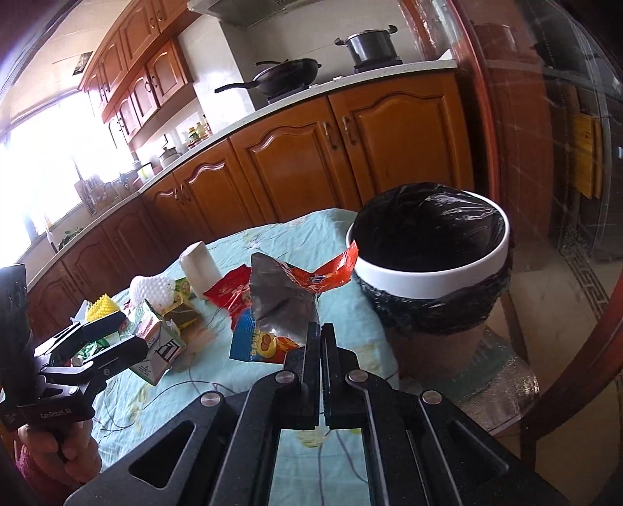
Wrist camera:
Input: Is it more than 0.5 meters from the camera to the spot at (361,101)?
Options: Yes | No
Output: Yes
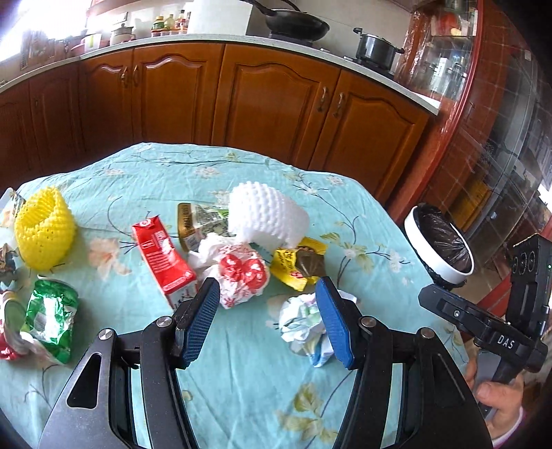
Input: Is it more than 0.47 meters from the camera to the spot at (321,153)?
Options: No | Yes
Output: Yes
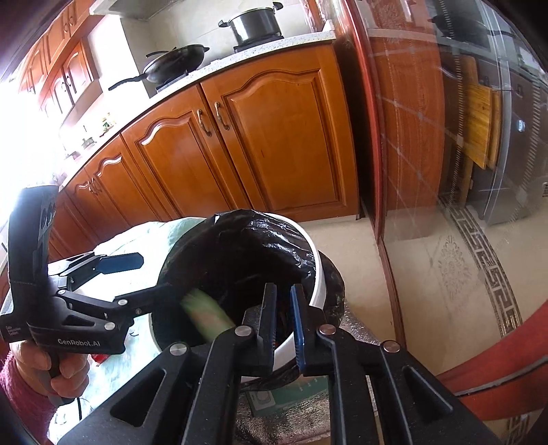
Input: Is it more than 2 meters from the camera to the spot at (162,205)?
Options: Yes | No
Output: No
